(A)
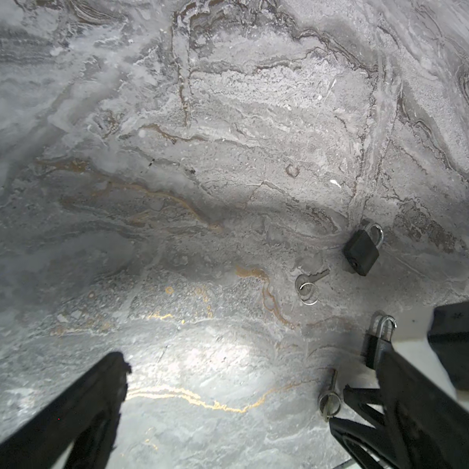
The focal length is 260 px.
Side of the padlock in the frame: right.
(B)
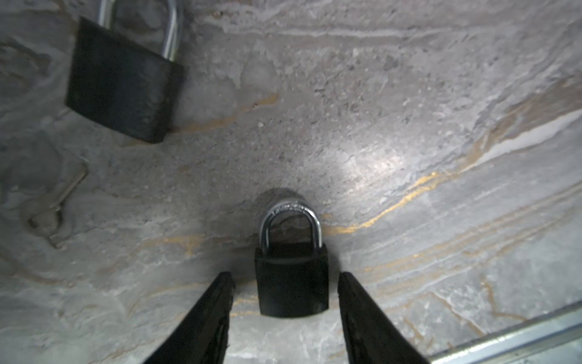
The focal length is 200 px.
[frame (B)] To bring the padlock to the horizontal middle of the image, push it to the right.
